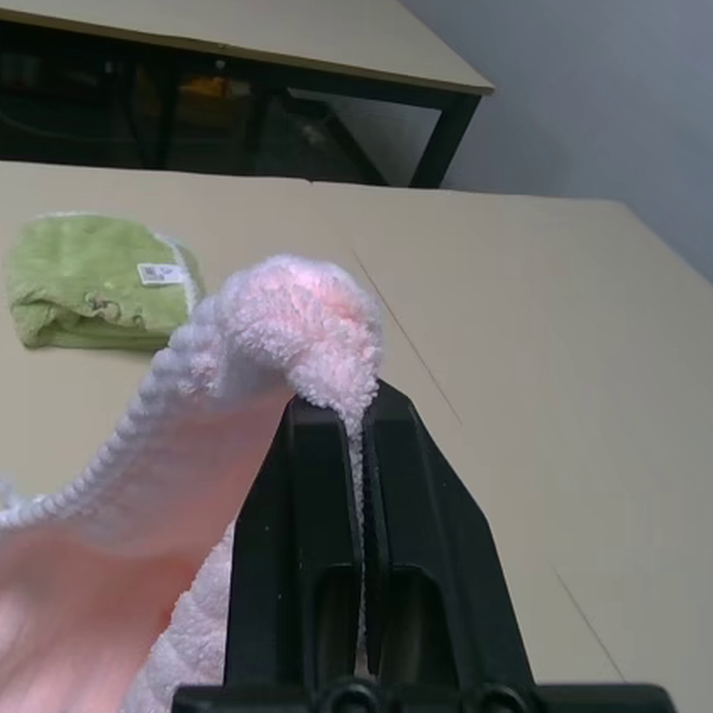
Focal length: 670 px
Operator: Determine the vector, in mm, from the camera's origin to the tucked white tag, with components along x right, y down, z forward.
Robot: -109, -67, 535
